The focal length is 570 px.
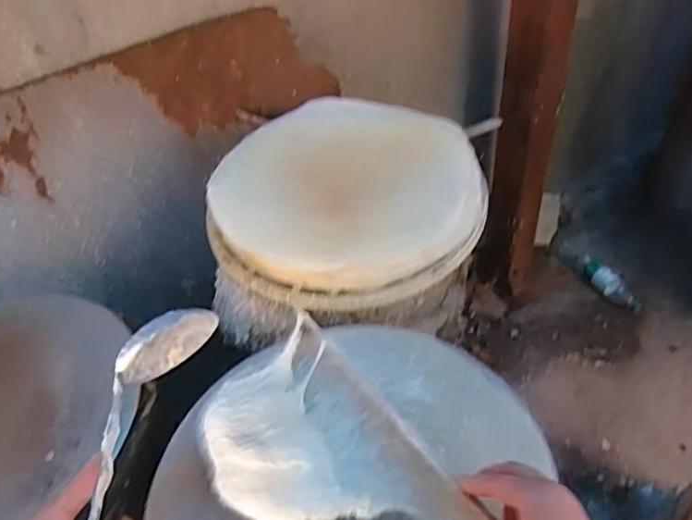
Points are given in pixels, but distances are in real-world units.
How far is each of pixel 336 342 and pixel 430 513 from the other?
21.4 centimetres

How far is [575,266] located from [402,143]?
1.232 metres

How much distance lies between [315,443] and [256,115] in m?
0.704

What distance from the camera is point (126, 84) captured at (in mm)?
954

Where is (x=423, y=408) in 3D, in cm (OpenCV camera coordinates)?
(7.9, 15.1, 58.0)

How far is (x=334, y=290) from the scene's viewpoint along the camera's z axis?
716 millimetres

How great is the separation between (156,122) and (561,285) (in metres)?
1.310

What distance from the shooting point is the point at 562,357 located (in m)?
1.606

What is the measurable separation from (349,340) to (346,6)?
77.3 cm

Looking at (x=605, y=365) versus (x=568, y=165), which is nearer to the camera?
(x=605, y=365)

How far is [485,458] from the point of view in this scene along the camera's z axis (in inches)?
20.88

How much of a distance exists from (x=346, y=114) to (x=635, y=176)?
1361mm

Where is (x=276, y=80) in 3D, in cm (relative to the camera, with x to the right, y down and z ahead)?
(-12.7, -32.9, 104.1)

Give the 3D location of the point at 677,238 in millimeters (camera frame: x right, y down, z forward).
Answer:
(1072, -70, 1834)

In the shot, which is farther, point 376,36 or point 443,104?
point 443,104

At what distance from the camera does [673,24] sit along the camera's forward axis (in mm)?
1678

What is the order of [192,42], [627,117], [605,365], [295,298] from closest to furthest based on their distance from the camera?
1. [295,298]
2. [192,42]
3. [605,365]
4. [627,117]

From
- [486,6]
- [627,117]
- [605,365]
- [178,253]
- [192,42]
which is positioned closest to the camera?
[192,42]

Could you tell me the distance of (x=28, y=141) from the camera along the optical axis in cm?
92.6

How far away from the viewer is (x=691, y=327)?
165.2cm

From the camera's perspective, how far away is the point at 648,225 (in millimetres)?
1880

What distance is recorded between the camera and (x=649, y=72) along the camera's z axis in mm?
1760

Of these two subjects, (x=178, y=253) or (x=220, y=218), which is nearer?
(x=220, y=218)
